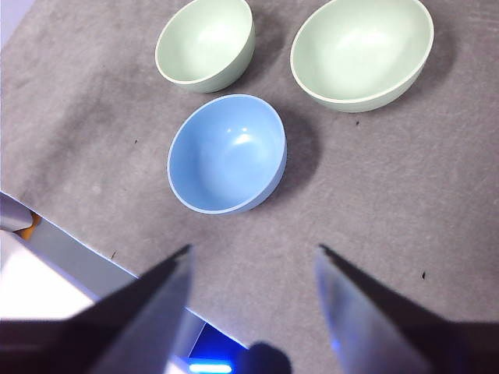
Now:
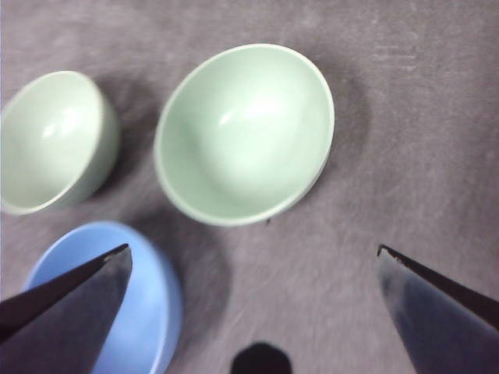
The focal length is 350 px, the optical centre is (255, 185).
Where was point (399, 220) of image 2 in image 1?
[460, 132]
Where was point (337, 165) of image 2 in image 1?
[421, 90]
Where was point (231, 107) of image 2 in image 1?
[346, 39]
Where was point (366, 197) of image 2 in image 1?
[439, 114]
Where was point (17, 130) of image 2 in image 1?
[180, 31]
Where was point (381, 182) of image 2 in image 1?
[453, 105]
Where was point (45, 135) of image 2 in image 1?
[199, 39]
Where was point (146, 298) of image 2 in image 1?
[254, 161]
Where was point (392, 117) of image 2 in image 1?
[472, 62]
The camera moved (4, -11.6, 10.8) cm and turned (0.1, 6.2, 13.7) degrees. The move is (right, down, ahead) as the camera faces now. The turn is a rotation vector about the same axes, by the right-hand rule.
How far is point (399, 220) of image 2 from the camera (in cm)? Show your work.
In image 1: (460, 132)
Lens distortion: small
Without the rotation = (460, 132) rotated by (-0.1, -6.2, -13.7) degrees = (395, 95)
Disparity in y = 95 - 220 = -125 px
Pixels from centre = 95 - 185 = -90 px
Depth = (focal length · move down - pixels from centre · move ahead) / disparity = (350 · (-11.6) - (-90) · 10.8) / (-125) = (-4060 - (-972)) / (-125) = -3088 / (-125) = 24.7 cm
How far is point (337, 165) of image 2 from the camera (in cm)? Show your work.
In image 1: (421, 90)
Lens distortion: small
Without the rotation = (421, 90) rotated by (-0.1, -6.2, -13.7) degrees = (351, 64)
Disparity in y = 64 - 165 = -101 px
Pixels from centre = 64 - 185 = -121 px
Depth = (focal length · move down - pixels from centre · move ahead) / disparity = (350 · (-11.6) - (-121) · 10.8) / (-101) = (-4060 - (-1306.8)) / (-101) = -2753.2 / (-101) = 27.3 cm
